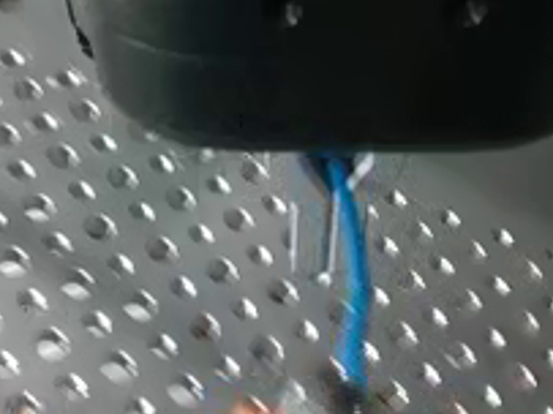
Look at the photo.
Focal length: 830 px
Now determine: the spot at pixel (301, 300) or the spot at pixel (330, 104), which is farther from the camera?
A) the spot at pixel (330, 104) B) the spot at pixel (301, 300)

B)

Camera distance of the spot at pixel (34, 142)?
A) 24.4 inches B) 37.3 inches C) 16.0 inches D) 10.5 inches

D)

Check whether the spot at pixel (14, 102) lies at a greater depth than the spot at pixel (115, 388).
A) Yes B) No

A)

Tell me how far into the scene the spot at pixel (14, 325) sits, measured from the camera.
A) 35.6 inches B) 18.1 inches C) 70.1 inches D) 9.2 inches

D)

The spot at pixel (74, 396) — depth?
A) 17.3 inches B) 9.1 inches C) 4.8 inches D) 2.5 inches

B)

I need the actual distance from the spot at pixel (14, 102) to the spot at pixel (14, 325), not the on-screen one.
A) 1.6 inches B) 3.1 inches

B)

